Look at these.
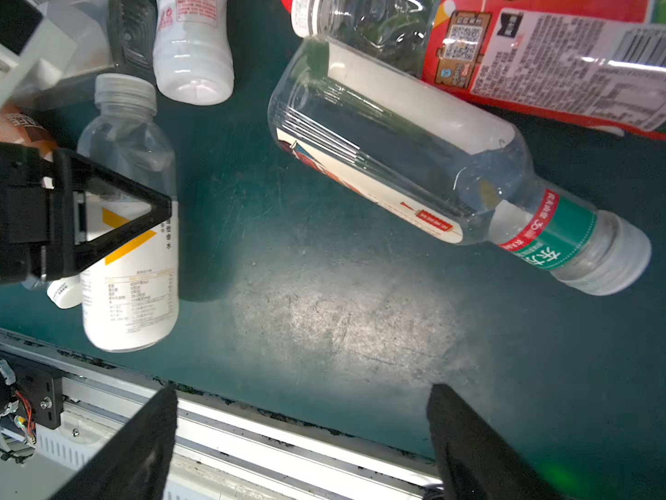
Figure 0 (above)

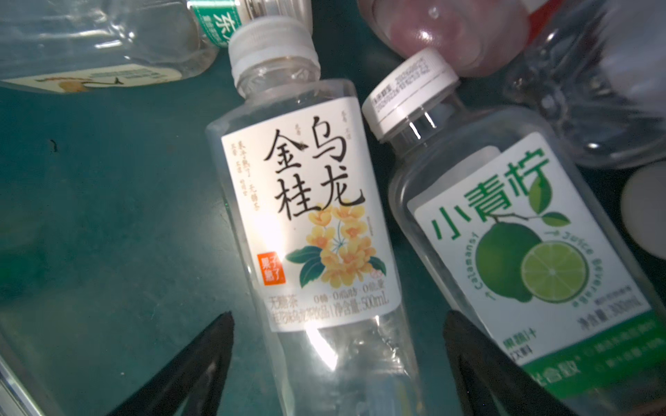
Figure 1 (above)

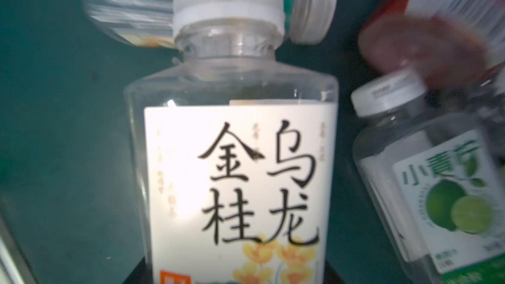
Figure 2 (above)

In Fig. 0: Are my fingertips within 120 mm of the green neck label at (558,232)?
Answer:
No.
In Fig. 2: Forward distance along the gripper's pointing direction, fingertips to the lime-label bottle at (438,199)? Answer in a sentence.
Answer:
The forward offset of the lime-label bottle at (438,199) from the gripper's fingertips along the gripper's axis is 30 mm.
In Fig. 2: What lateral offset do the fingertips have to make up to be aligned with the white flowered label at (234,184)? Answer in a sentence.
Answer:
The left-right offset of the white flowered label at (234,184) with respect to the end effector is 3 mm right.
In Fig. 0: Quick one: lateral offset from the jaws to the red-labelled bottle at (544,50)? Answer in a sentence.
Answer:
In the left-right direction, the red-labelled bottle at (544,50) is displaced from the claw by 113 mm right.
